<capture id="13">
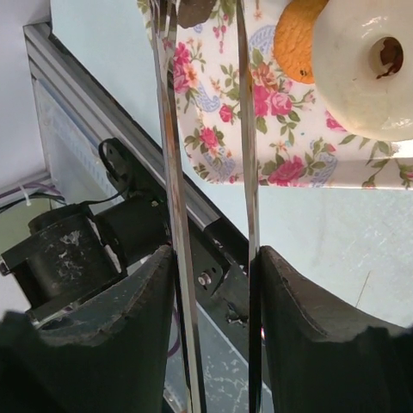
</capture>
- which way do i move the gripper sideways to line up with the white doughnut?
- right
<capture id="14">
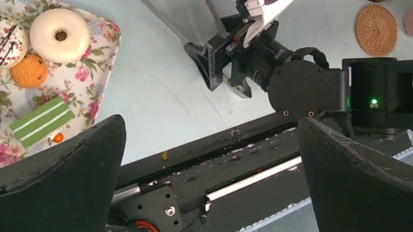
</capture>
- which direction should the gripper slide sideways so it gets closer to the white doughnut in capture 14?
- left
